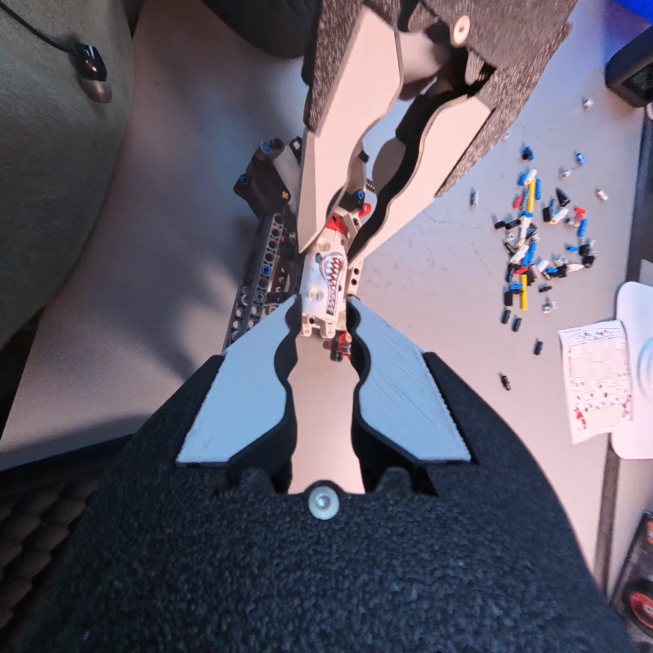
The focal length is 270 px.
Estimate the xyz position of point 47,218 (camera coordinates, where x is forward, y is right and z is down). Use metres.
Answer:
(0.153, -0.156, -0.061)

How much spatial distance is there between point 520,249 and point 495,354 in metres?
0.12

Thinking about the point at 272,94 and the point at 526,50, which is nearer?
the point at 526,50

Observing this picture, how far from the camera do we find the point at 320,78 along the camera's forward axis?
10.5cm

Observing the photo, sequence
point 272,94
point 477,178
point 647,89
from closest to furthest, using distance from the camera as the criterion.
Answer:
point 272,94 → point 477,178 → point 647,89

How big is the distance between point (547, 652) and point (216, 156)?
278 mm

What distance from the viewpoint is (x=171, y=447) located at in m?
0.07

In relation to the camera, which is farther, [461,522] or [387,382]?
[387,382]

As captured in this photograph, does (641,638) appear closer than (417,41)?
No

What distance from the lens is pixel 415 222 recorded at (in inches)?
10.59

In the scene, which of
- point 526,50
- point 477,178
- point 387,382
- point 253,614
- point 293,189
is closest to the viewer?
point 253,614

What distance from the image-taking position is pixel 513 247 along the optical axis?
0.30 metres

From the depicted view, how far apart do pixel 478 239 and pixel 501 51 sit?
0.21 meters

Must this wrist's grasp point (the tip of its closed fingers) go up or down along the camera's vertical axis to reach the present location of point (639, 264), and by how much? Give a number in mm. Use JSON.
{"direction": "up", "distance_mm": 70}

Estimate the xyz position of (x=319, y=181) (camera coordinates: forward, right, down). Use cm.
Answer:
(13.2, -0.3, -7.0)

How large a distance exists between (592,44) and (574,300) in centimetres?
33.8

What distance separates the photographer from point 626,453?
0.35 meters

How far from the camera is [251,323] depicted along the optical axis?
0.519ft

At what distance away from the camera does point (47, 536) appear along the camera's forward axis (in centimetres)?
16.1

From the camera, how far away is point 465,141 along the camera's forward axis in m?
0.13

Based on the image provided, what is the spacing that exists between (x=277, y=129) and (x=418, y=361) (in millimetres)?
237

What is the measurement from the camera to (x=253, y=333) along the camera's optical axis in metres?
0.10

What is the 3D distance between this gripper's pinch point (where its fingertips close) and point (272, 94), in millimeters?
203

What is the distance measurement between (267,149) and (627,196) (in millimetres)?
491

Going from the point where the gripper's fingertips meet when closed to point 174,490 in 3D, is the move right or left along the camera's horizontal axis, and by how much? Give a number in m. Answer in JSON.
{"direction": "left", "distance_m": 0.032}

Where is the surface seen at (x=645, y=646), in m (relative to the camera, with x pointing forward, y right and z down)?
(0.293, 0.340, 0.342)

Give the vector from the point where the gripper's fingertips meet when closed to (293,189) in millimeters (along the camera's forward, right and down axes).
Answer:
(20, -21, -72)
